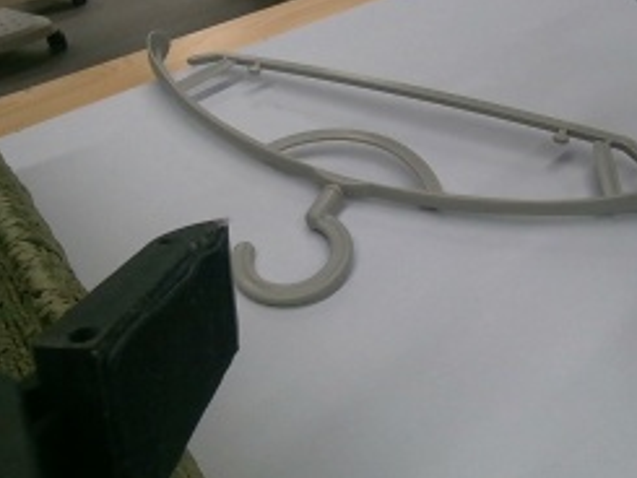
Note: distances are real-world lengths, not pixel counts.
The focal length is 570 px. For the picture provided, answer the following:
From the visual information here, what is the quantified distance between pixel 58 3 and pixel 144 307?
2.263 meters

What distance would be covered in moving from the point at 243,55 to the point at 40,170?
16.0 centimetres

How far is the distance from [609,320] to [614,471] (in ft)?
0.245

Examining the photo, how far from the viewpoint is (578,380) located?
0.241m

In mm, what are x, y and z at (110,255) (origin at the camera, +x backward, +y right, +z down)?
(-326, -110, 9)

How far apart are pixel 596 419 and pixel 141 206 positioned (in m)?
0.271

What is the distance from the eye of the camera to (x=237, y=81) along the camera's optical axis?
0.442 meters

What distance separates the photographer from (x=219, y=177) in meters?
0.363

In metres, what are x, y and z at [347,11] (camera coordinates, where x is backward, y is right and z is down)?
(-0.517, 0.027, -0.211)

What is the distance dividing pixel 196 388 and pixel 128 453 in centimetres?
1.8

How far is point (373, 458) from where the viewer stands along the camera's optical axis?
230 millimetres

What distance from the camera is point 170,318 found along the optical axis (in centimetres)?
8.0

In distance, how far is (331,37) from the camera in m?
0.484

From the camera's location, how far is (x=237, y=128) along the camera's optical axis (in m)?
0.399

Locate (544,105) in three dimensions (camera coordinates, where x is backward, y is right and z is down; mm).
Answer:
(-389, 165, -98)

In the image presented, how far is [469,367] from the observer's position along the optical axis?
0.827 ft

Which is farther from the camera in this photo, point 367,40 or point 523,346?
point 367,40

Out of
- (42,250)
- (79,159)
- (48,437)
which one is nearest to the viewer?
(48,437)

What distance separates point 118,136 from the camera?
1.328 ft

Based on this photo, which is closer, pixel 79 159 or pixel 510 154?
pixel 510 154

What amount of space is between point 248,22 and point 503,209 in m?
0.362

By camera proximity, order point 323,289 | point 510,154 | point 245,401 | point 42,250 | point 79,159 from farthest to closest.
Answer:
1. point 79,159
2. point 510,154
3. point 323,289
4. point 245,401
5. point 42,250

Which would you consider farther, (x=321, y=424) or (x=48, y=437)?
(x=321, y=424)
